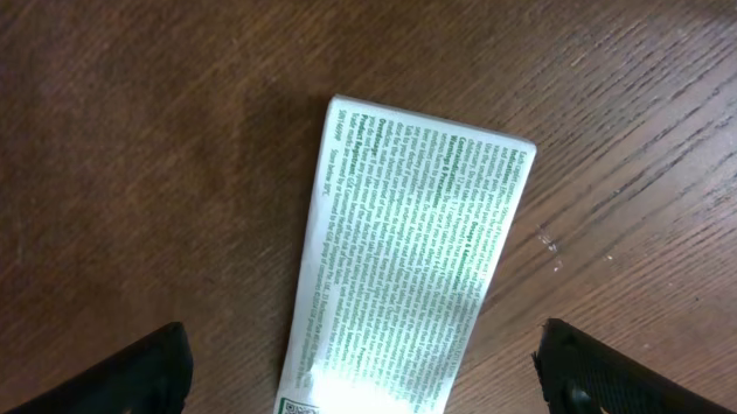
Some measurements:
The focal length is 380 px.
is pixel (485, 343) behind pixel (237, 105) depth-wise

yes

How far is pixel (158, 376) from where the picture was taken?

about 8.1 cm

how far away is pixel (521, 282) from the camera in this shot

about 13.0 cm

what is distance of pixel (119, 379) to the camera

about 6.9 cm

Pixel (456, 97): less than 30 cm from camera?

yes

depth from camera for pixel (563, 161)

about 11.9 cm

